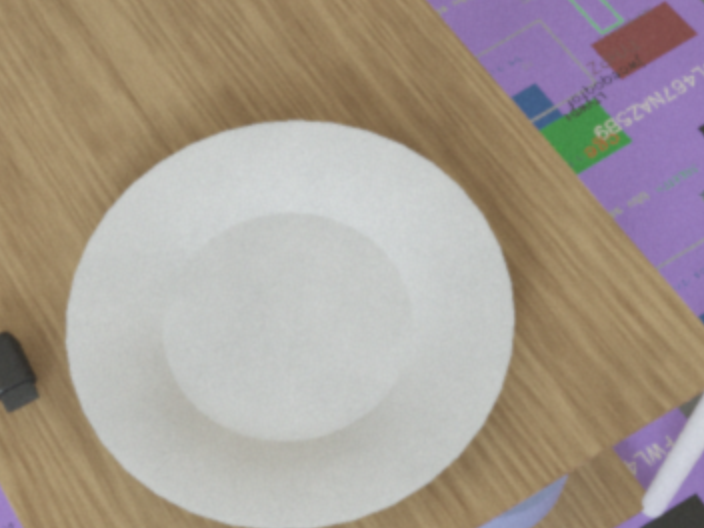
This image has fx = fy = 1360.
Measured point to point, the plug at pixel (7, 371) and the surface at (549, 383) are 9 in apart.
As the crow flies, the surface at (421, 295) to the plate at pixel (291, 325) is 2 in.
The image puts the surface at (549, 383) at a depth of 23 in.
Between the surface at (147, 191) and the surface at (581, 495), the distance is 12 in.
The 3D distance between the surface at (221, 339) and the surface at (295, 67) comes to 6 in.
